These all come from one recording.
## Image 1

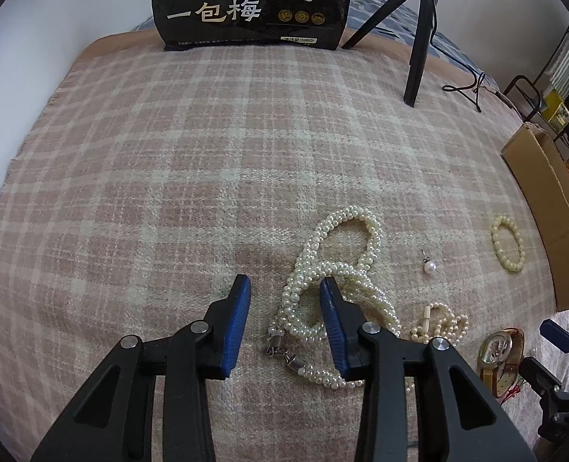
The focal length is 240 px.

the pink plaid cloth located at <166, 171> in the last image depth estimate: 6 inches.
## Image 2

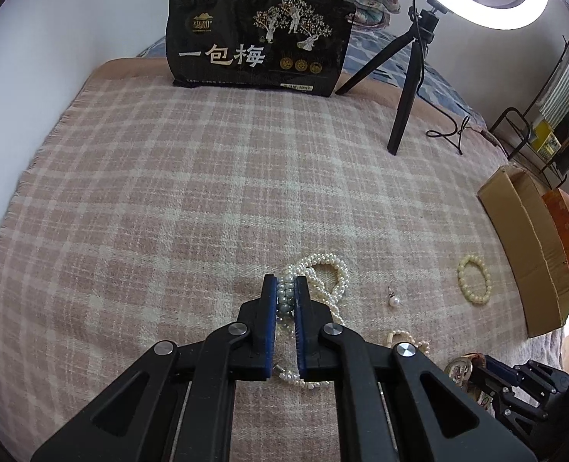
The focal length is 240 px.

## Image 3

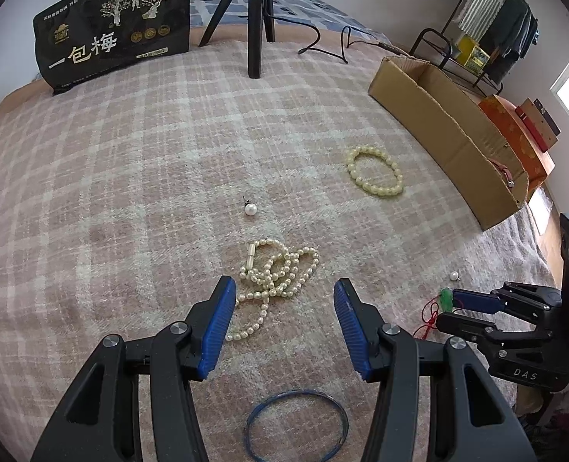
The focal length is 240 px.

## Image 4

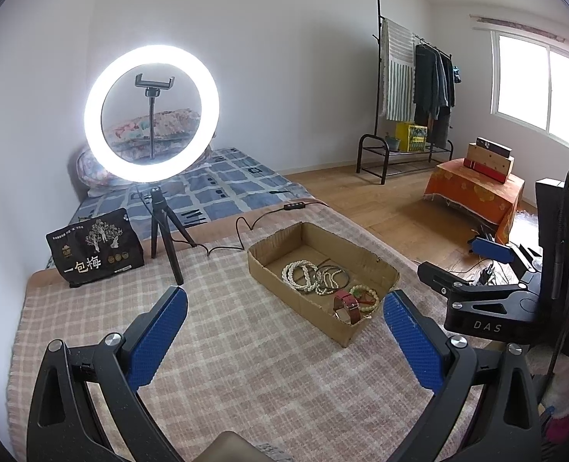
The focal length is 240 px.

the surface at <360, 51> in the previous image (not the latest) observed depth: 14 inches.
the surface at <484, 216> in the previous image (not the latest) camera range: 8 inches.
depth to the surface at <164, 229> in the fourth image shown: 18 inches.
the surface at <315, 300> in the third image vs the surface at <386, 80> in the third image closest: The surface at <315, 300> in the third image.
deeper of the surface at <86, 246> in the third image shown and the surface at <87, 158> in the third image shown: The surface at <87, 158> in the third image shown.
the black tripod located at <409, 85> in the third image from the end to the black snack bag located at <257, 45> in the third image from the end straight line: 8 inches.
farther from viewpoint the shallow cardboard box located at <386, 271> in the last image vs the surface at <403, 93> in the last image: The surface at <403, 93> in the last image.
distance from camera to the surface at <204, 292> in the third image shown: 5 inches.
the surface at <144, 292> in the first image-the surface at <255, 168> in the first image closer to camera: The surface at <144, 292> in the first image.
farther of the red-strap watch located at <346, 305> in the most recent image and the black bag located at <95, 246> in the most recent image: The black bag.
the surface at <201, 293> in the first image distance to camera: 5 inches.
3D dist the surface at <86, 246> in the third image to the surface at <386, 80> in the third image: 14 inches.
